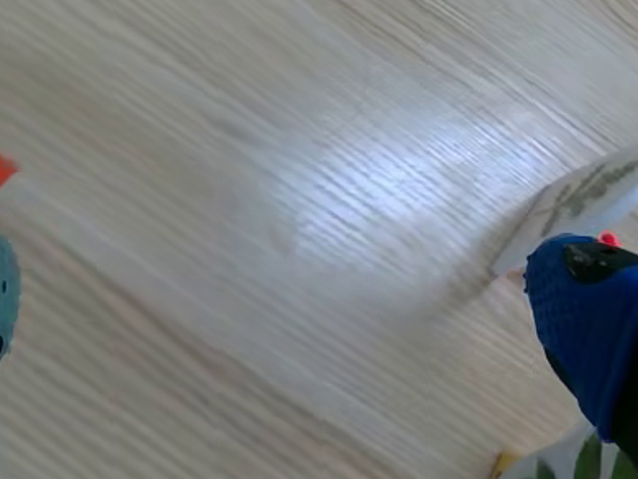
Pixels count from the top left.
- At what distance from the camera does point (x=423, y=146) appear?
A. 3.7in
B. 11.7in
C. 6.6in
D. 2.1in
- B
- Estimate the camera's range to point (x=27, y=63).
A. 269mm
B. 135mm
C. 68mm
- A
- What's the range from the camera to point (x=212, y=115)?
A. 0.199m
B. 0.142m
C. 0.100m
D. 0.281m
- D
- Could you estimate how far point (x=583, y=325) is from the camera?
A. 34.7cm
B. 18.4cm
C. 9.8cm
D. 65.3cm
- C
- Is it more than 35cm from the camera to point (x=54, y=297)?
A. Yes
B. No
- B
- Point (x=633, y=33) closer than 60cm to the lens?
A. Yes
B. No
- A
